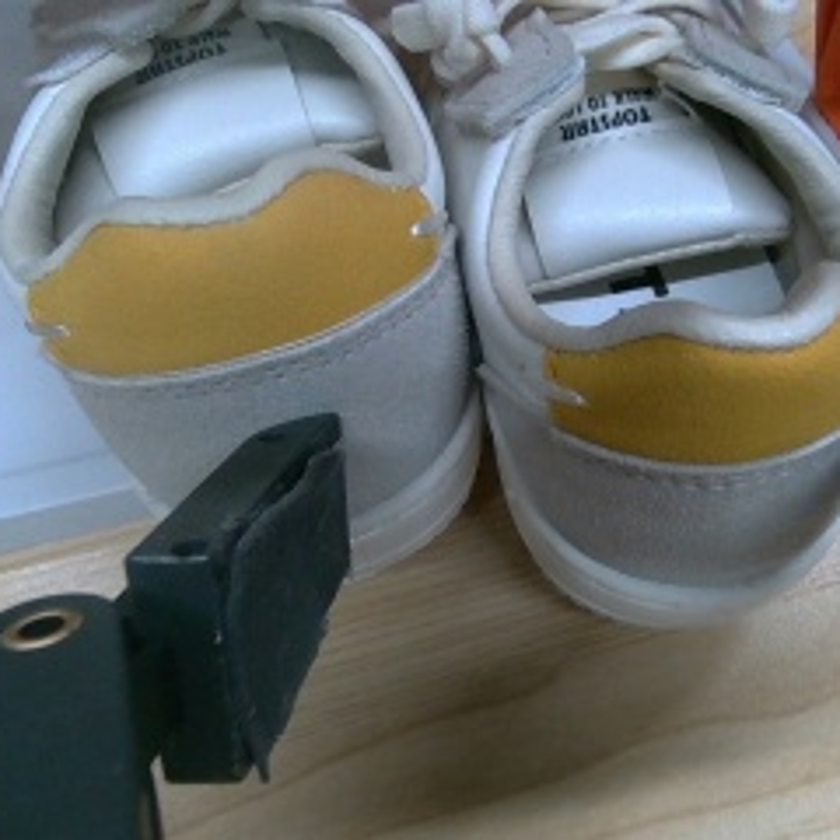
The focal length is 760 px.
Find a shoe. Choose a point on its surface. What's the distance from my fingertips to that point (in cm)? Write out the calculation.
Where the fingertips would meet: at (590, 470), depth ≈ 11.4 cm
Shoe: at (222, 232), depth ≈ 7.3 cm
Ahead = object depth − fingertip depth = 7.3 − 11.4 = -4.1 cm
Right of the fingertips ≈ -3.9 cm
Down from the fingertips ≈ -2.6 cm
Total distance = √(ahead² + right² + down²) = √((-4.1)² + (-3.9)² + (-2.6)²) = 6.2 cm
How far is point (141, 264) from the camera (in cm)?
7.3
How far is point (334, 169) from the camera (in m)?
0.076
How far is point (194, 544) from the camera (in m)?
0.064
